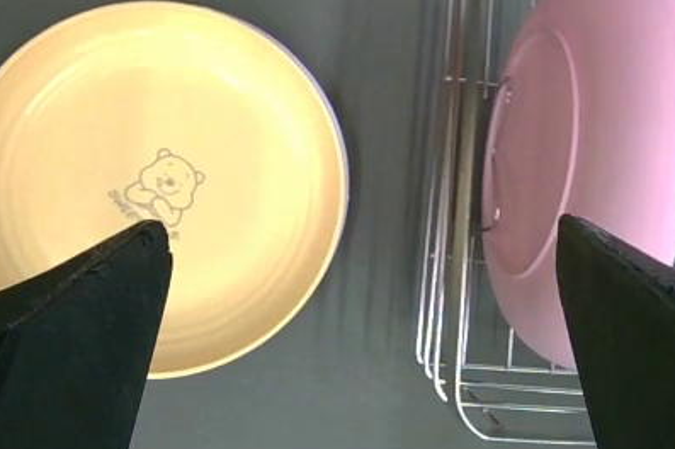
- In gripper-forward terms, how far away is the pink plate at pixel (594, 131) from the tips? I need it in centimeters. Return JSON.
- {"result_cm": 9.1}
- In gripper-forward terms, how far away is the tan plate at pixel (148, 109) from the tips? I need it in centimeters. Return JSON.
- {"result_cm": 17.6}
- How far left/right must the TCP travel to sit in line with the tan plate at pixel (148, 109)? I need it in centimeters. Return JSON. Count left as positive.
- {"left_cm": 12.0}
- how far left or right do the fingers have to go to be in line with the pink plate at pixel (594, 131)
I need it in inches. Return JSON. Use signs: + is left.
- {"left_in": -3.6}
